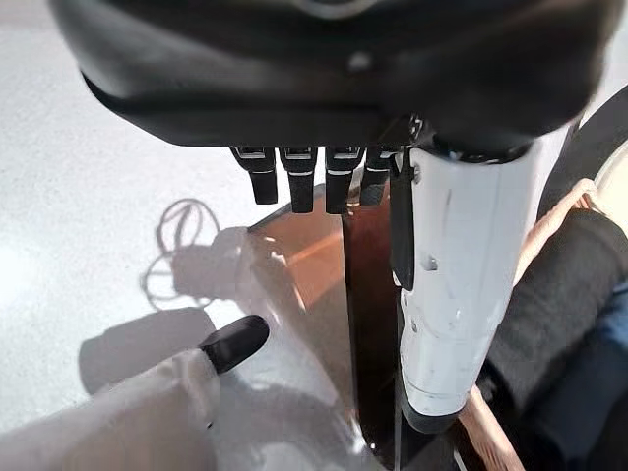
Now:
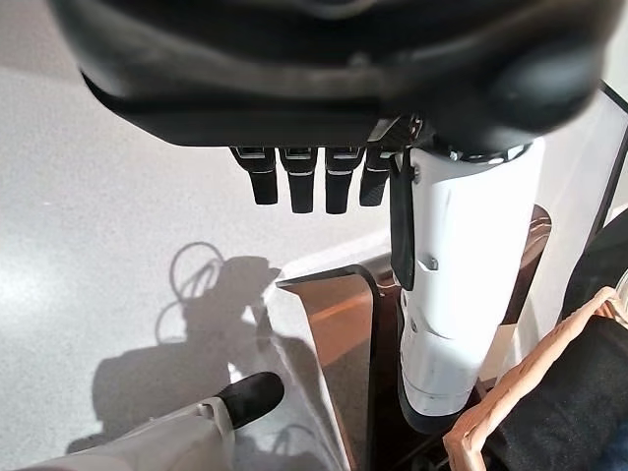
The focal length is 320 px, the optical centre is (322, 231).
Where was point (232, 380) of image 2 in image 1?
[217, 326]
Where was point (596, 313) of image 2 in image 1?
[574, 206]
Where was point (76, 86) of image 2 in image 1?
out of view
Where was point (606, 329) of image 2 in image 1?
[584, 221]
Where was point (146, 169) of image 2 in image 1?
[82, 116]
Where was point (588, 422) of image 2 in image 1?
[567, 310]
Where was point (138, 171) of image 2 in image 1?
[74, 119]
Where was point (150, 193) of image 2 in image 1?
[92, 142]
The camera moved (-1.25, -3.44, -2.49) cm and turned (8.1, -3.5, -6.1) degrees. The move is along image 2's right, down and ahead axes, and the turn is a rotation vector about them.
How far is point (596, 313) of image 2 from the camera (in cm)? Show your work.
Same point in image 1: (574, 206)
Lens distortion: small
With the camera's turn undone = (574, 206) rotated by (-8.1, 3.5, 6.1) degrees = (608, 281)
Disparity in y = 281 − 313 = -32 px
Pixels from centre = 281 − 231 = 50 px
Depth = (focal length × move down − pixels from centre × move ahead) ÷ disparity = (320 × (-3.44) − 50 × (-2.49)) ÷ (-32) = (-1100.8 − (-124.5)) ÷ (-32) = -976.3 ÷ (-32) = 30.5 cm
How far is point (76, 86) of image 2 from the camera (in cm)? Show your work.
Same point in image 1: out of view, so can't triangulate
Depth by eye ≈ 59.2 cm
